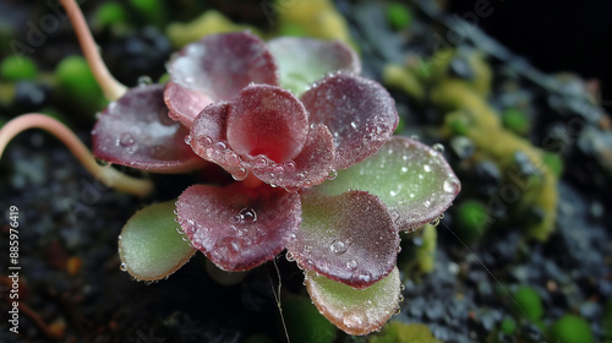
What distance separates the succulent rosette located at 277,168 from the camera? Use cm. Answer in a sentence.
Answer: The succulent rosette located at 277,168 appears at a camera distance of 8.7 centimetres.
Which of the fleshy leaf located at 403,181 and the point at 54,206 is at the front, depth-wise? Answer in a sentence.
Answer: Looking at the fleshy leaf located at 403,181 and the point at 54,206, what sits nearer the lens is the fleshy leaf located at 403,181.
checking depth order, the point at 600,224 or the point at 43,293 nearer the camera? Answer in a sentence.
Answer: Between the point at 43,293 and the point at 600,224, the nearer to the camera turns out to be the point at 43,293.
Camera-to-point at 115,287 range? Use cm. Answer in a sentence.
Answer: The camera is separated from the point at 115,287 by 10.8 centimetres.
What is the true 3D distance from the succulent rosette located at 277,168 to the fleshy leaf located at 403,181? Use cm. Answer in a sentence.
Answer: A straight line from the succulent rosette located at 277,168 to the fleshy leaf located at 403,181 would be 1.9 centimetres long.
